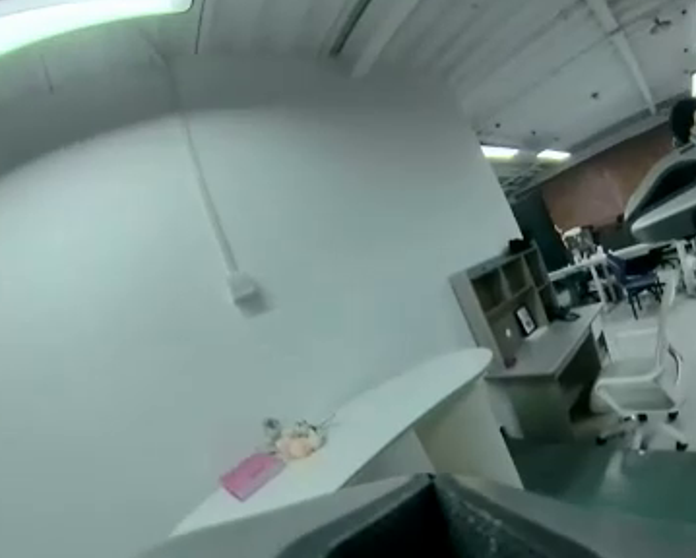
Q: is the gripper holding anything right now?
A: No, nothing can be seen held in the gripper.
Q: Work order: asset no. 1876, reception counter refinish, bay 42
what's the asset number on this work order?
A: The asset number is 1876.
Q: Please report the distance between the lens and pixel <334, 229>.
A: Approximately 134.9cm.
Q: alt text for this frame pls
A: Tilted view of an office with a white curved counter against a pale wall and desks and chairs off to the right.
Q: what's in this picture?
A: It's a tilted wide-angle shot of an indoor workspace, with a pink item and a small flower-like bunch on a white surface by the wall, plus a desk with a hutch and a light-coloured office chair to the right.
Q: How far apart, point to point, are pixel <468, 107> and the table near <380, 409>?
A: Roughly 309.0cm.
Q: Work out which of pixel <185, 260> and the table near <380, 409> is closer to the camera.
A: Going with the table near <380, 409>.
